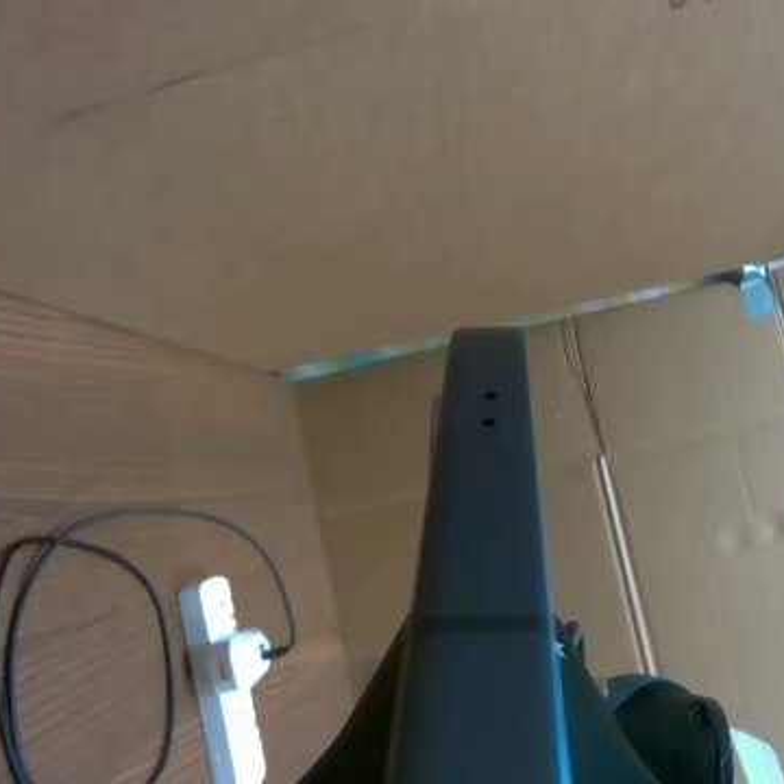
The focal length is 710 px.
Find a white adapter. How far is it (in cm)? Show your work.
Pixel: (229, 665)
Opposite edges: (194, 687), (265, 674)
Size in pixels = sqrt((265 - 194)^2 + (687 - 674)^2) = 72 px
Actual size ≈ 6.5 cm
Depth = focal length * actual size / size in pixels = 710 * 6.5 / 72 = 64.1 cm
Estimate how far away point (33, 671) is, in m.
0.487
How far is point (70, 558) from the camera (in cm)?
54.8
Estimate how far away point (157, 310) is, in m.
0.660
